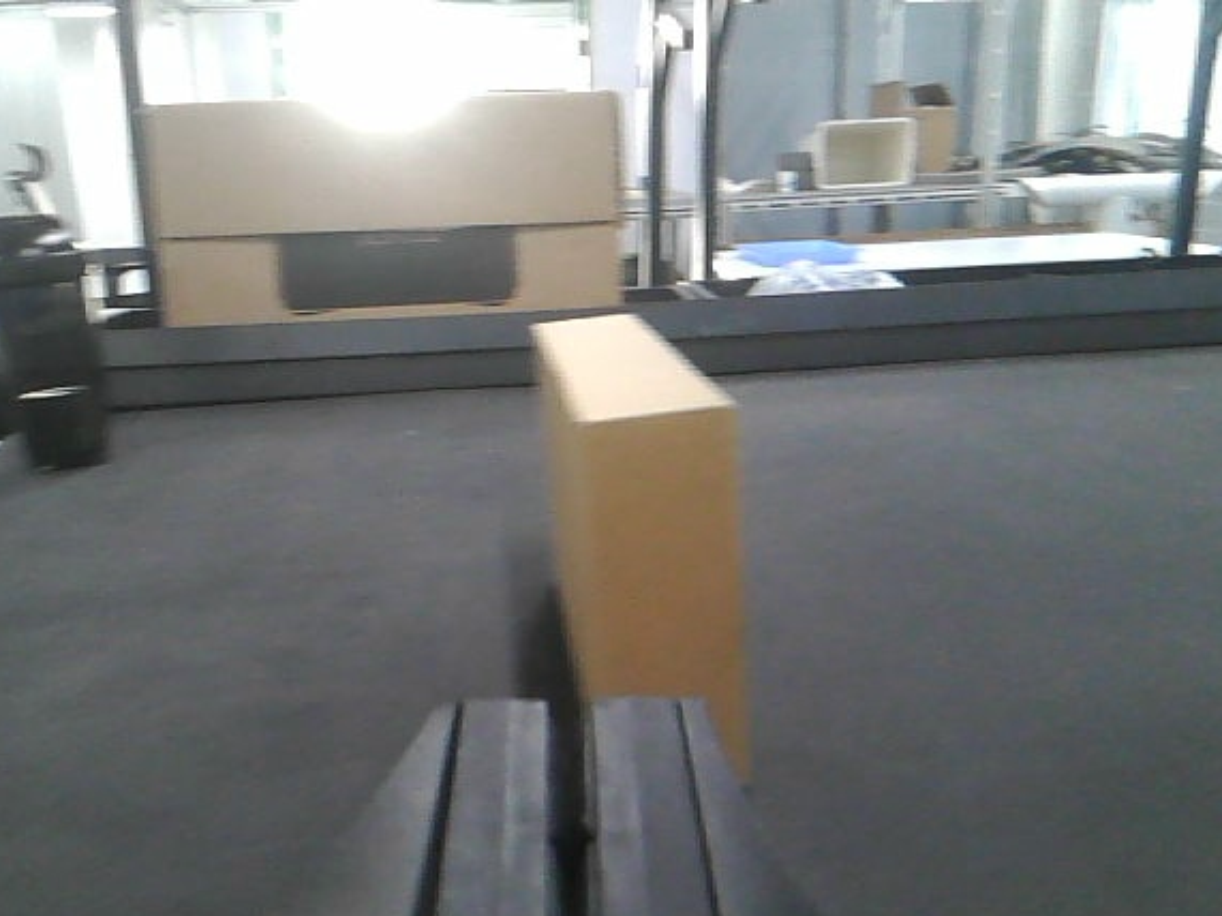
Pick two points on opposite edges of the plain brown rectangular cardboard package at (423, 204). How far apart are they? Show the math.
Real size ≈ 45.6 cm
Endpoints: (153, 216), (617, 196)
Size in pixels = sqrt((617 - 153)^2 + (216 - 196)^2) = 464 px
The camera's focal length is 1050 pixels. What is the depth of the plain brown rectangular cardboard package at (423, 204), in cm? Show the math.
Distance = focal length * real size / size in pixels = 1050 * 45.6 / 464 = 103.2 cm
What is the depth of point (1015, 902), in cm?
33.5
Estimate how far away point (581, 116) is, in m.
1.04
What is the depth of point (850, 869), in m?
0.35
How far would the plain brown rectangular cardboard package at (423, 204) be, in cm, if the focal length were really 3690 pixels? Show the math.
Distance = focal length * real size / size in pixels = 3690 * 45.6 / 464 = 362.6 cm
